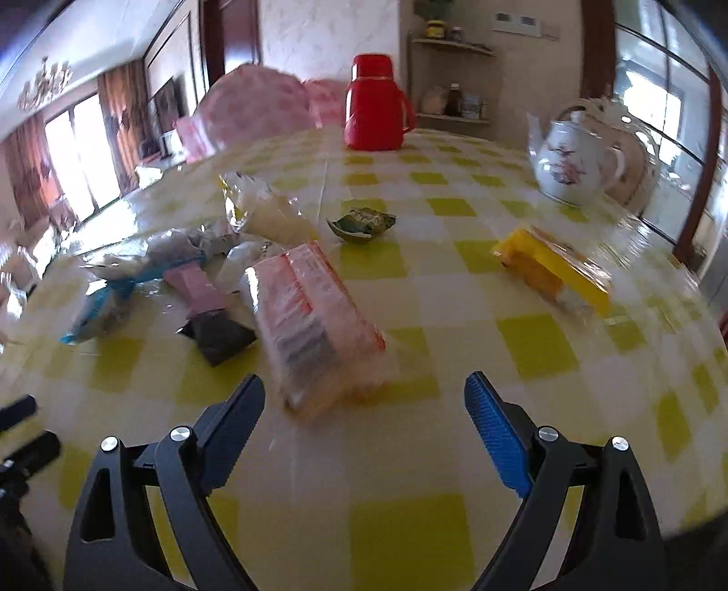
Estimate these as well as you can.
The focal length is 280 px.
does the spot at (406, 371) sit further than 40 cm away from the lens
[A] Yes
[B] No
[B]
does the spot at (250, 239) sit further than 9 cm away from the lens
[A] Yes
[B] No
[A]
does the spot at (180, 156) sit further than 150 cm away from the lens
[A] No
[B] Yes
[B]
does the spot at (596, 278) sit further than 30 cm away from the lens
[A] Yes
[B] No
[B]
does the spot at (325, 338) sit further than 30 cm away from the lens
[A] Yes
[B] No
[B]
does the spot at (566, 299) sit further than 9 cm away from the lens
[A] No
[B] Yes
[B]
